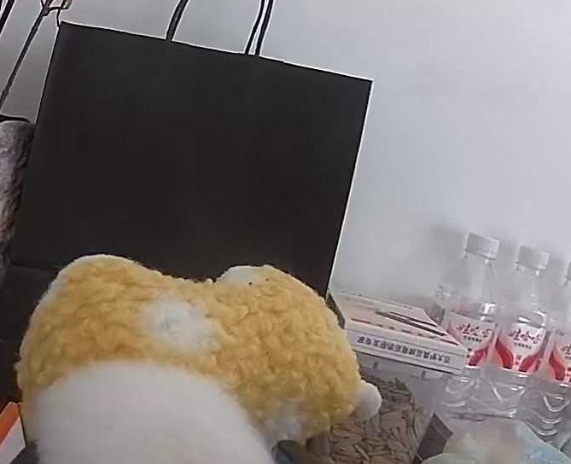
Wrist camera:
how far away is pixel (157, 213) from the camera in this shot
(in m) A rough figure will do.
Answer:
Seen from the camera, pixel (157, 213) lies at a depth of 0.49 m.
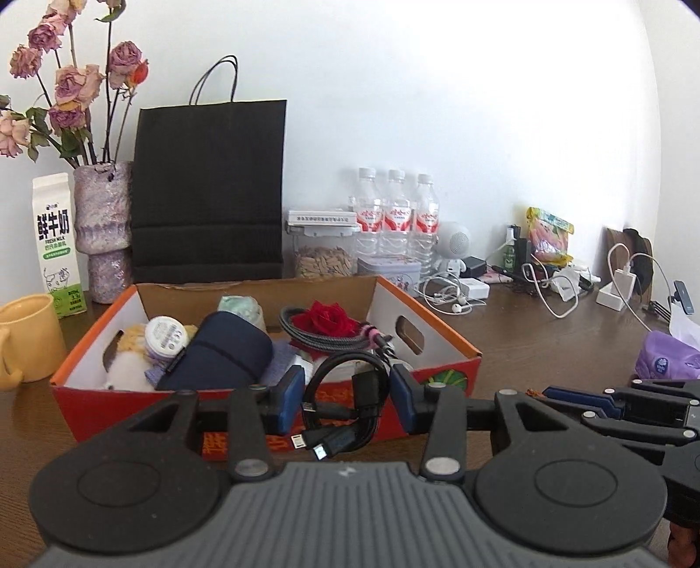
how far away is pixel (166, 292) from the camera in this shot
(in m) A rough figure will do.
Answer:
Seen from the camera, pixel (166, 292) lies at a depth of 0.36 m.
